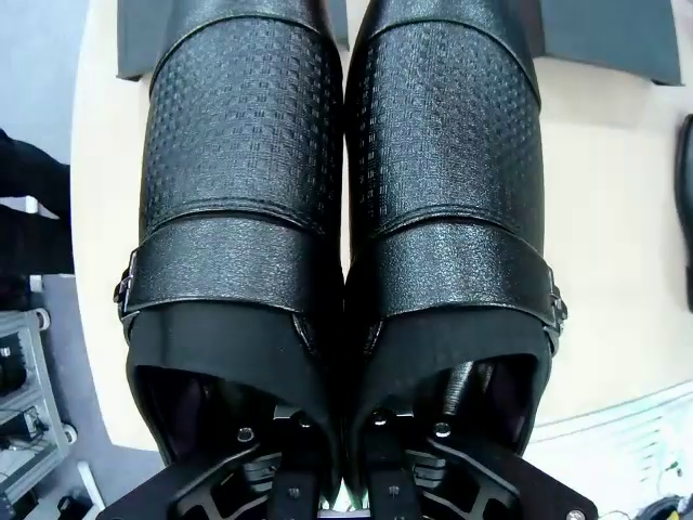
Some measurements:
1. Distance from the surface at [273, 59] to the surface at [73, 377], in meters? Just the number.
1.662
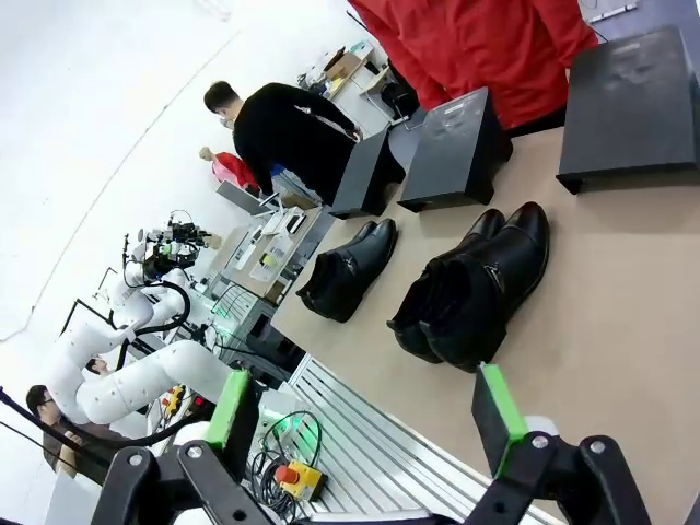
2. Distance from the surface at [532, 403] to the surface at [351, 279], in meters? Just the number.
0.501
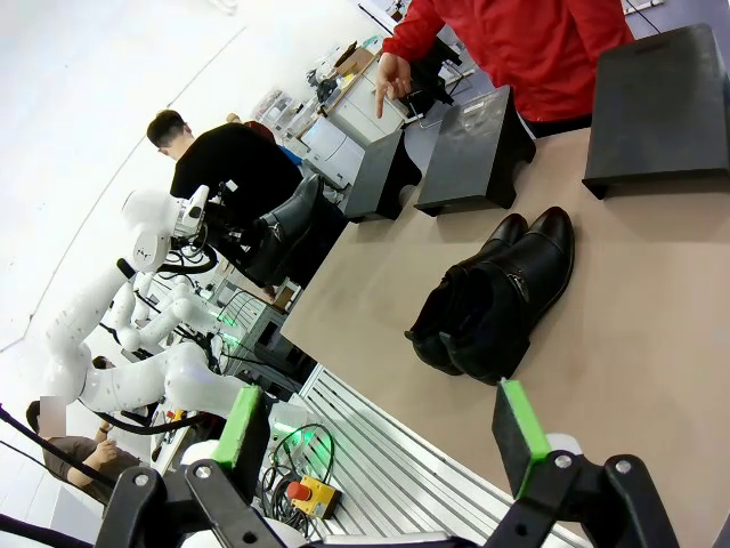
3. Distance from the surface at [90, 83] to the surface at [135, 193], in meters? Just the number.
4.579
